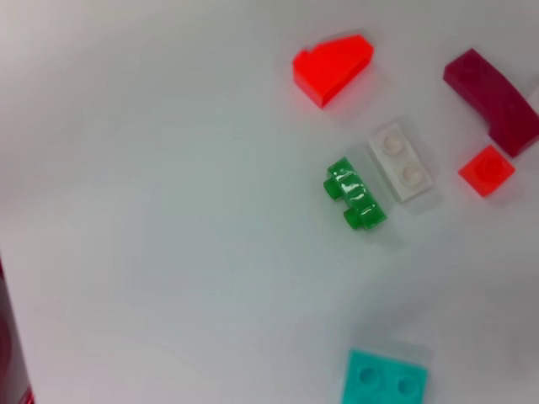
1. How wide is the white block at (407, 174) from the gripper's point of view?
approximately 1.6 centimeters
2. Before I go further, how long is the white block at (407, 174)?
approximately 3.2 centimeters
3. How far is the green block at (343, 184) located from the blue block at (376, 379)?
approximately 8.1 centimeters
